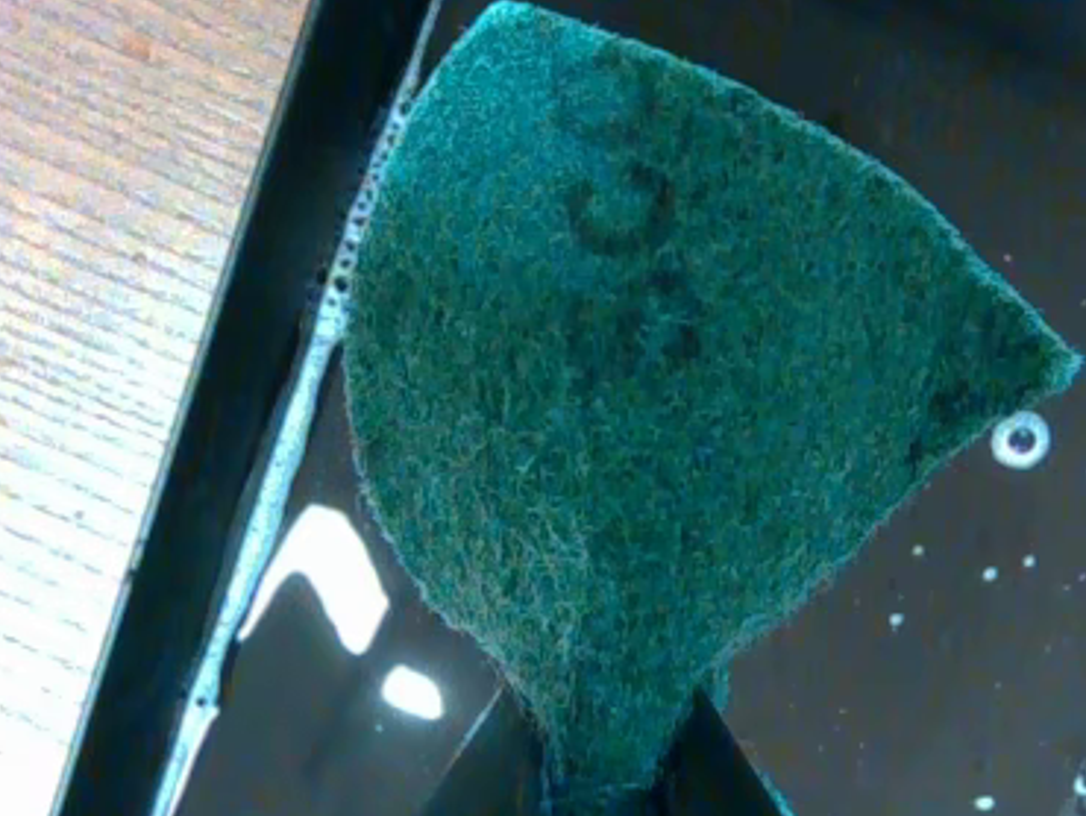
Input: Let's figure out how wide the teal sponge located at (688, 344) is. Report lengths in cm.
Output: around 5.3 cm
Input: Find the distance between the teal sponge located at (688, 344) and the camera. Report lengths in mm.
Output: around 80 mm
